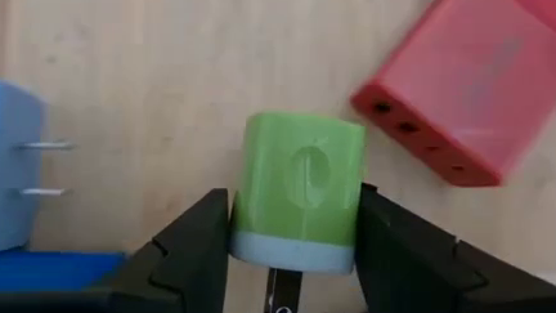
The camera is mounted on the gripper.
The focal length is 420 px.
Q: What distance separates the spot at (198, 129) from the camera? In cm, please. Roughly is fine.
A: 13
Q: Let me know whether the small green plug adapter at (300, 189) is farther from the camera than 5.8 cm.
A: yep
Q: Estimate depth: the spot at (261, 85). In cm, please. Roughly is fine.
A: 13
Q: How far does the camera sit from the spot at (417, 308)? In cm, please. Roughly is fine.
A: 7
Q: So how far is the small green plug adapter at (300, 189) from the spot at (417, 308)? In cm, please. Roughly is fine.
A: 3
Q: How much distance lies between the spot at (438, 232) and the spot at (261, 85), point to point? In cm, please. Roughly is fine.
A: 7
